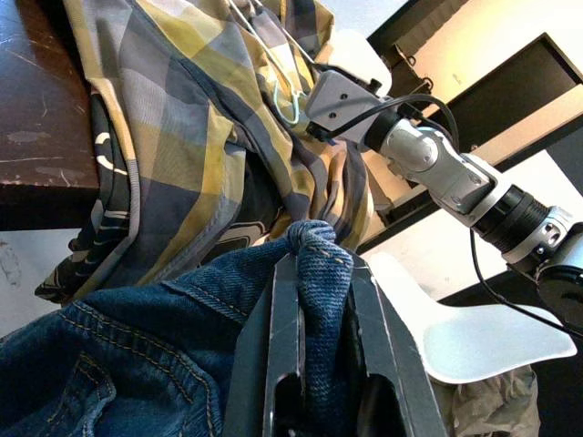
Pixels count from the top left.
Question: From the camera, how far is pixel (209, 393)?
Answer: around 0.098 m

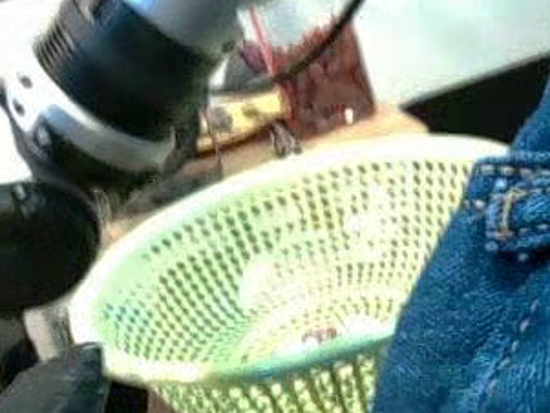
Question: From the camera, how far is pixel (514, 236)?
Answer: around 0.137 m

